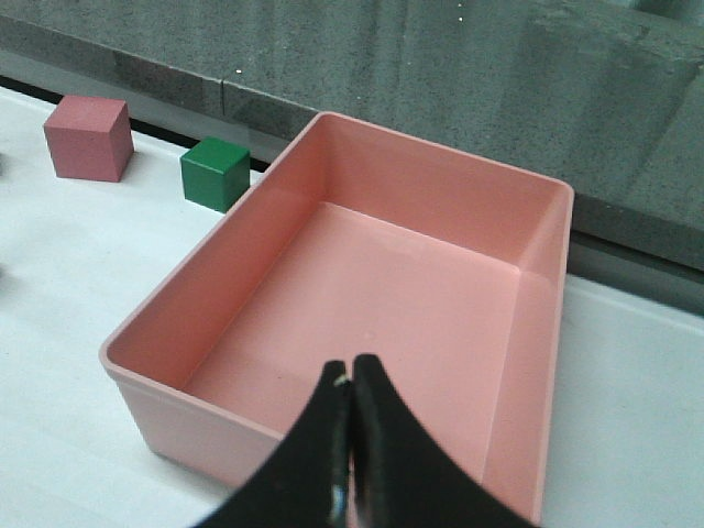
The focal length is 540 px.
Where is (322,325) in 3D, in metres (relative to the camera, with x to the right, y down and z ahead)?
(-0.021, 0.060, 0.442)

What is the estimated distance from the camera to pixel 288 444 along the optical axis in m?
0.08

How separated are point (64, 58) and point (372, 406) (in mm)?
625

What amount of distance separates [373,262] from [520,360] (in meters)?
0.17

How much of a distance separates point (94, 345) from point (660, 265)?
0.49 m

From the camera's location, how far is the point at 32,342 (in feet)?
1.32

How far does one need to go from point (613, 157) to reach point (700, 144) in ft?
0.42

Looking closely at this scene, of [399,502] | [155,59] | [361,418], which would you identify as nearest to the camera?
[399,502]

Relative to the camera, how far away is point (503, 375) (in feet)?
1.40

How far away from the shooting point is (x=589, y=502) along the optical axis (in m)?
0.37

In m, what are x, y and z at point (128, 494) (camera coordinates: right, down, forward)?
(-0.134, 0.148, 0.332)

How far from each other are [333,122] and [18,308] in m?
0.30

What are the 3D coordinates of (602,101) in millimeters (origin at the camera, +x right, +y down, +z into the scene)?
(290, -171, 625)

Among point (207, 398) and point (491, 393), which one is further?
point (491, 393)

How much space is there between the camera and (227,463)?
1.029 ft

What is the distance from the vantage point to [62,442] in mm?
351

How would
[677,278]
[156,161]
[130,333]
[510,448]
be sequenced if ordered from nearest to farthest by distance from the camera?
[130,333] → [510,448] → [677,278] → [156,161]

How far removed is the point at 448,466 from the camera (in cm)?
7.3

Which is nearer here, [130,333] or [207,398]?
[130,333]

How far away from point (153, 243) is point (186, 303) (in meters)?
0.16

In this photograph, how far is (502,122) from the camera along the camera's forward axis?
0.55 meters

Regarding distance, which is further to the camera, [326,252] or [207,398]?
[326,252]

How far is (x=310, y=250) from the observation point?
1.656 ft
